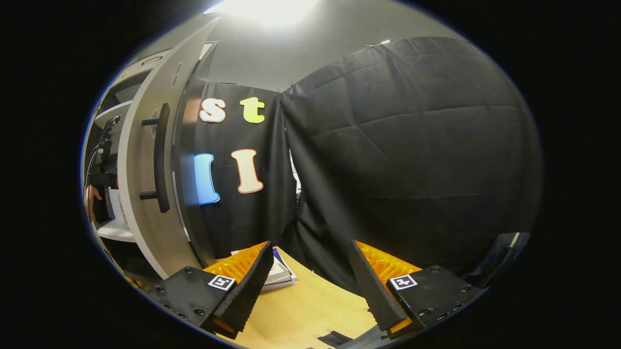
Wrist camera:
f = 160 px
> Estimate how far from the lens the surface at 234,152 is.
Looks like 86.2 centimetres.
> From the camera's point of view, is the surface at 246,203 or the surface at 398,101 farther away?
The surface at 246,203 is more distant.
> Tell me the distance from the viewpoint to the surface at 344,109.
The camera is 69.1 centimetres from the surface at 344,109.
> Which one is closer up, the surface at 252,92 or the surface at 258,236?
The surface at 258,236, it seems.
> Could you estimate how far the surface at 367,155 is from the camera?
Maybe 62.3 centimetres.
